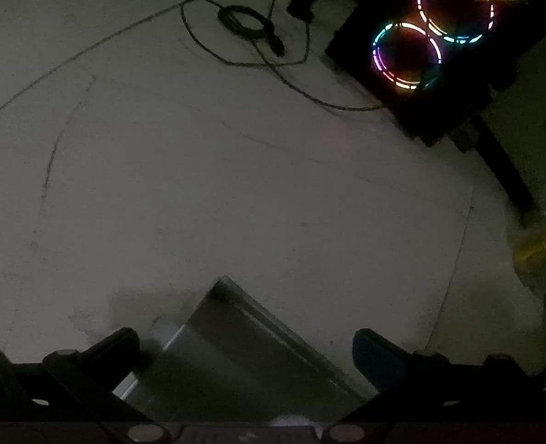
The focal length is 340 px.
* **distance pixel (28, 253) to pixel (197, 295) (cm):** 17.4
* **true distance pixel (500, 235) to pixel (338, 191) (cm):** 40.2
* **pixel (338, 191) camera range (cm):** 43.5
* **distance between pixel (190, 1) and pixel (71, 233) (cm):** 43.4
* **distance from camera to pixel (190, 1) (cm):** 48.3
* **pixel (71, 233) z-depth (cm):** 29.1
